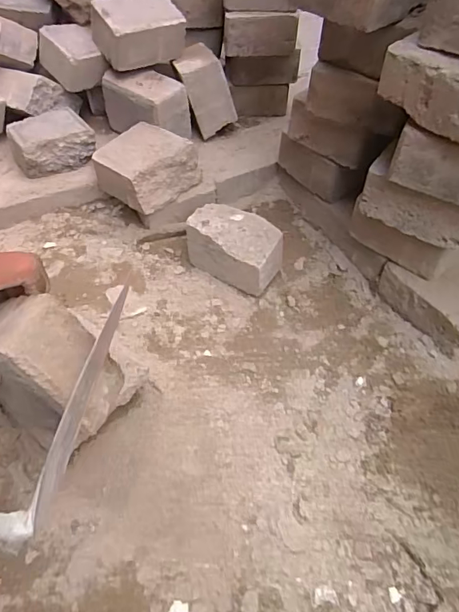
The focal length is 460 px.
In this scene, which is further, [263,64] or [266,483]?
[263,64]

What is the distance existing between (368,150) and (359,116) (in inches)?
2.18

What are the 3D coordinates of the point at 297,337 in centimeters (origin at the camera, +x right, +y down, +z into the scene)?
(7.3, 2.3, 56.7)

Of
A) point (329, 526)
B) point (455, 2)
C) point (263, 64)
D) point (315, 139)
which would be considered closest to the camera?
point (455, 2)

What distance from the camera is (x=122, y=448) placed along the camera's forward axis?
1.583 ft

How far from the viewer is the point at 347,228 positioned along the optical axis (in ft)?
1.932

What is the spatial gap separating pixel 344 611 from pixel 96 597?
191 mm

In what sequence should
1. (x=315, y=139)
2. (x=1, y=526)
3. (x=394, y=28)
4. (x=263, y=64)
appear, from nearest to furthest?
(x=1, y=526), (x=394, y=28), (x=315, y=139), (x=263, y=64)

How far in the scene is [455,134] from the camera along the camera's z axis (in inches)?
14.95

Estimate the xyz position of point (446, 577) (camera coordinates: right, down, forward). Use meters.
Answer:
(0.158, 0.190, 0.450)

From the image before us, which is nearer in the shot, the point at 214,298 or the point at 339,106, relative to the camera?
the point at 339,106

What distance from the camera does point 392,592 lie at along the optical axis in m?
0.453

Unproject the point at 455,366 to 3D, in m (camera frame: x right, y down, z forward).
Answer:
(0.228, 0.047, 0.551)

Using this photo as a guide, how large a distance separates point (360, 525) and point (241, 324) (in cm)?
21.0

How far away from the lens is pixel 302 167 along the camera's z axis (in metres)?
0.623

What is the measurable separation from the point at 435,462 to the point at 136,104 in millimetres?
532

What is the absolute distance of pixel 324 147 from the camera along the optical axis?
55.8cm

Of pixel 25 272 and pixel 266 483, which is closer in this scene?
pixel 25 272

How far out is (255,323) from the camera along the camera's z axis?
1.887 ft

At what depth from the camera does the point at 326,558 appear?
462 millimetres

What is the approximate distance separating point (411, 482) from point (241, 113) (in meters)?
0.540

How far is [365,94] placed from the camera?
45.8 cm

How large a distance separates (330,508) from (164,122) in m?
0.483
